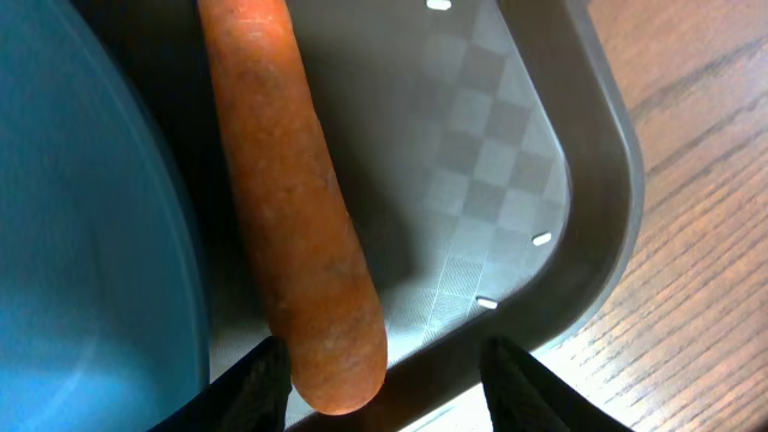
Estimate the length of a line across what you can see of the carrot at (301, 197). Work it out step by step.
True span ≈ 2.5 cm
Edge pixels: (239, 217), (338, 186)
Span in pixels = sqrt((338 - 239)^2 + (217 - 186)^2) = 104 px
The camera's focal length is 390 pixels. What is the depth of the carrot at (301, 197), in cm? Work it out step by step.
Distance from the camera = focal length * true span / span in pixels = 390 * 2.5 / 104 = 9.4 cm
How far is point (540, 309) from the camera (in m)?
0.13
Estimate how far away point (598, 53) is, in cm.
11.0
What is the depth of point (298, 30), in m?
0.11
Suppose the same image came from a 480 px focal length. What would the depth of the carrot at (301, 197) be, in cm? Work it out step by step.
Distance from the camera = focal length * true span / span in pixels = 480 * 2.5 / 104 = 11.5 cm
